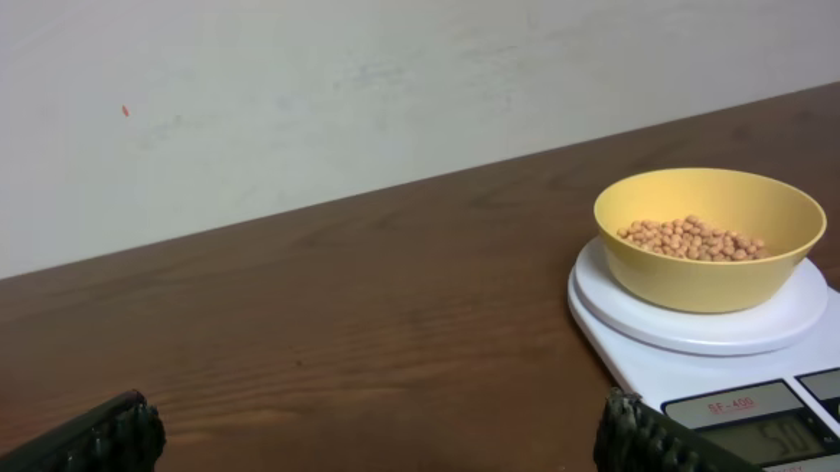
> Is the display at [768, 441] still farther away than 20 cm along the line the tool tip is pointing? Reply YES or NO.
NO
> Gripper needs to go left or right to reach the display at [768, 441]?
Right
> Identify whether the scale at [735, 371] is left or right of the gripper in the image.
Right
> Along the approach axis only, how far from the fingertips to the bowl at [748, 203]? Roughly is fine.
Around 22 cm
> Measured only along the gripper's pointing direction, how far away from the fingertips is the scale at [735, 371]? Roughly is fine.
Around 13 cm
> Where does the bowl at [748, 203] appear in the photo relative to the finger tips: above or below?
Above
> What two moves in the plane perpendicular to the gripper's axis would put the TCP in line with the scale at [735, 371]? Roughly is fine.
Right: 20 cm, then down: 10 cm
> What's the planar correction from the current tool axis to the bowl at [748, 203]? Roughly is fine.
Right: 24 cm, then down: 3 cm
